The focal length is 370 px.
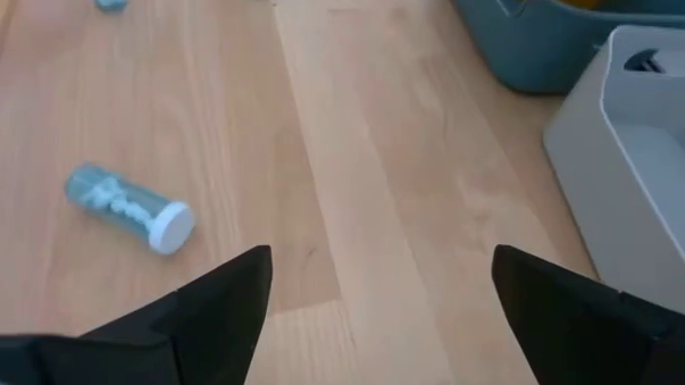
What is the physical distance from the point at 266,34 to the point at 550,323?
0.29 metres

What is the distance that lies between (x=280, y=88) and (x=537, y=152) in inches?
7.67

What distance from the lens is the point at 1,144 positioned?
21.2 cm

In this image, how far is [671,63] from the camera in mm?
269

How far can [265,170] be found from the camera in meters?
0.23

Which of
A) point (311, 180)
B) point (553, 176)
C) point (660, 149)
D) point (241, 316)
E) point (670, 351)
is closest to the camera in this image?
point (670, 351)

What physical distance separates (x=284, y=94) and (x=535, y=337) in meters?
0.22

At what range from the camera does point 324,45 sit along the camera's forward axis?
0.978 feet

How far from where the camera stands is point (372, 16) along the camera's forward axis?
32.7 centimetres

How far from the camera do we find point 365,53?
30.0 centimetres

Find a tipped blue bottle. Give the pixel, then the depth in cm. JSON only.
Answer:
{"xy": [130, 208], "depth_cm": 18.4}

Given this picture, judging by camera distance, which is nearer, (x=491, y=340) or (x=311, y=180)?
(x=491, y=340)

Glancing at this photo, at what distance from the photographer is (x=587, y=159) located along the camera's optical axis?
225 millimetres

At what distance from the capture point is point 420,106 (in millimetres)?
277

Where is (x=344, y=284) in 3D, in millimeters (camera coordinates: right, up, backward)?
(1, -50, -198)

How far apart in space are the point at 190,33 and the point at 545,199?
11.31 inches

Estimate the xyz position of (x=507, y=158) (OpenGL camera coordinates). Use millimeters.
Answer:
(118, 24, -263)

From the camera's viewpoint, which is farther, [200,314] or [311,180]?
[311,180]
